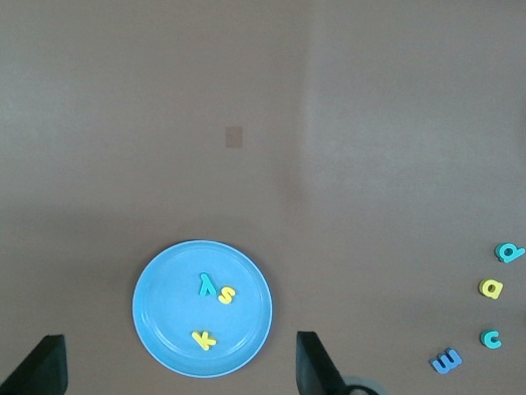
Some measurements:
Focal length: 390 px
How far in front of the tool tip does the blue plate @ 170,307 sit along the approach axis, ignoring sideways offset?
Approx. 39 cm.
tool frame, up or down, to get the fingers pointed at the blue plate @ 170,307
To aim directly at the blue plate @ 170,307, the end effector must shift, in its own frame, down.
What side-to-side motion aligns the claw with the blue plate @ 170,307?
5 cm to the left to line up with the blue plate @ 170,307.
